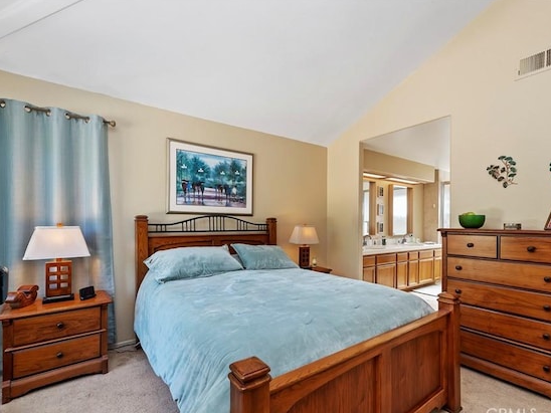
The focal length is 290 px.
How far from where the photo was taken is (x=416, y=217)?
6.22 meters

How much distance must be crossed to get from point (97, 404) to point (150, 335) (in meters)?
0.58

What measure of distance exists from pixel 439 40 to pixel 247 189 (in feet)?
9.16

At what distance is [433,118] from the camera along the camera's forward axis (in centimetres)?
329

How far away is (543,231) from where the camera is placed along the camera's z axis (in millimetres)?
2110

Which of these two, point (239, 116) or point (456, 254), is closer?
point (456, 254)

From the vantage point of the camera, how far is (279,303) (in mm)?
1821

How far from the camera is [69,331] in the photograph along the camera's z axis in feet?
7.65

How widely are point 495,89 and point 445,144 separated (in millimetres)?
1947

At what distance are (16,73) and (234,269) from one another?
257 centimetres

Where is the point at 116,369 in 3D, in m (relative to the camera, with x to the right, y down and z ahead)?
(-1.36, 1.40, 2.53)

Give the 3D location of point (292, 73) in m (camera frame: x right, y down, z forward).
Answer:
(0.19, -1.48, 3.24)

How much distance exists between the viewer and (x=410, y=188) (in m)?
6.18

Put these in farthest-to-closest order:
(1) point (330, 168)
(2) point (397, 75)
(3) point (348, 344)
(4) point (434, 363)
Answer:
(1) point (330, 168) → (2) point (397, 75) → (4) point (434, 363) → (3) point (348, 344)

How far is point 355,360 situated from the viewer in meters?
1.33

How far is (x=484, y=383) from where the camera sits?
2.29 metres

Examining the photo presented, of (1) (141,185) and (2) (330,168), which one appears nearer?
(1) (141,185)

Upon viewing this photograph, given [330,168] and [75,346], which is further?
[330,168]

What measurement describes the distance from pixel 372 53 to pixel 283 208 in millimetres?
2220

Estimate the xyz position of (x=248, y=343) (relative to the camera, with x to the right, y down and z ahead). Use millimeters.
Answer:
(-117, 612, 1296)

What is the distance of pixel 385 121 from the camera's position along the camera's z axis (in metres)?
3.85

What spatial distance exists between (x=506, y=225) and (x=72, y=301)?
3.75 metres

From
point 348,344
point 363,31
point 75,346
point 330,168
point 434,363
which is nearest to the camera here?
point 348,344
